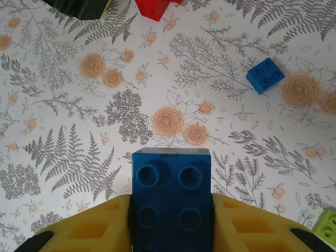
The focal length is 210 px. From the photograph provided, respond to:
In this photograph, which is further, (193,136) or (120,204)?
(193,136)

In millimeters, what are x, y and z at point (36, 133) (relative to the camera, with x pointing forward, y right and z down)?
(321, -200, 11)

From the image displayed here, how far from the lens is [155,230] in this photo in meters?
0.083

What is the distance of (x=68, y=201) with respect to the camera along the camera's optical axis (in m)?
0.296

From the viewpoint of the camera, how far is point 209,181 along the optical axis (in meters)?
0.083

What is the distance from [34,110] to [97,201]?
174mm

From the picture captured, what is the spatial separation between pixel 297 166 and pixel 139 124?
0.207 metres

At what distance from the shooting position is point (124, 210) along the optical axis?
76 millimetres

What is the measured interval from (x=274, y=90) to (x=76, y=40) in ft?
0.992

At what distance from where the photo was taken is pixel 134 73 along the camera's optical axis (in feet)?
1.011

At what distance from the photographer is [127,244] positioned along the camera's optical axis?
0.071m

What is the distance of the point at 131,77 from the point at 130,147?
0.101 meters

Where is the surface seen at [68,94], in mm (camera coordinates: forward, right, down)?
(321, -151, -48)

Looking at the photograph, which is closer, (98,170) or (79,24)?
(98,170)

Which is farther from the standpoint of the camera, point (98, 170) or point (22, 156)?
point (22, 156)

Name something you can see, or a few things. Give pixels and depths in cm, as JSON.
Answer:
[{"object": "dark blue brick", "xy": [171, 179], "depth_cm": 8.4}]

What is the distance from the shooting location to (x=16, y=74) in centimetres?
34.3

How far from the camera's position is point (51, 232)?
0.063m
